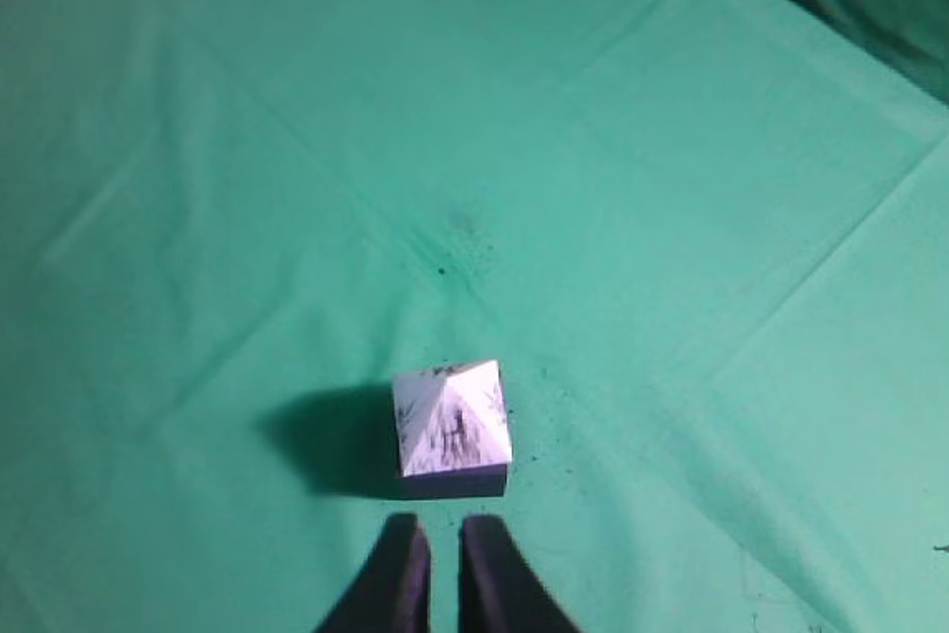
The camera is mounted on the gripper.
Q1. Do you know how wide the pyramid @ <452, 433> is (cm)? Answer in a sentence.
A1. The pyramid @ <452, 433> is roughly 5.9 cm across.

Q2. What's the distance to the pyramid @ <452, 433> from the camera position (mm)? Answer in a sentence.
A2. From the lens, the pyramid @ <452, 433> is about 427 mm away.

